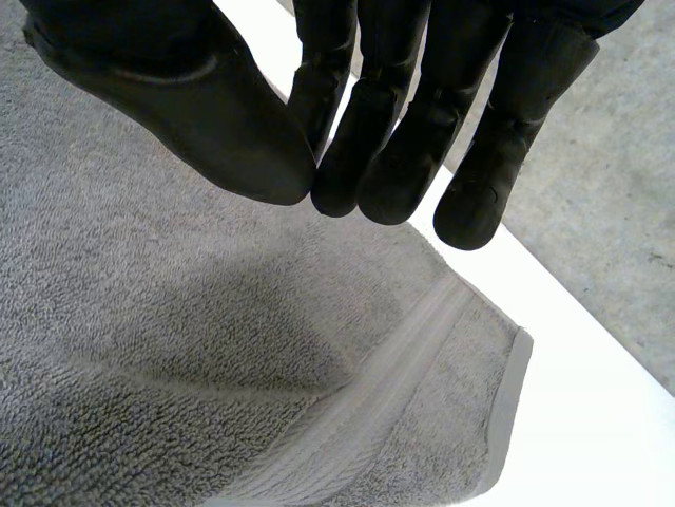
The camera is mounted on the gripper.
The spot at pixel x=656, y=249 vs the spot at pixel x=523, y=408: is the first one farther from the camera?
yes
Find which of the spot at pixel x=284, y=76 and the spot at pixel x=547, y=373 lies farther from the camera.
the spot at pixel x=284, y=76
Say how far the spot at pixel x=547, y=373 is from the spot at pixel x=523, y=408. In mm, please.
about 79 mm
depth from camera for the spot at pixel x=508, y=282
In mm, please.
about 509 mm
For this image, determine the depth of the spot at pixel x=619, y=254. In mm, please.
about 541 mm
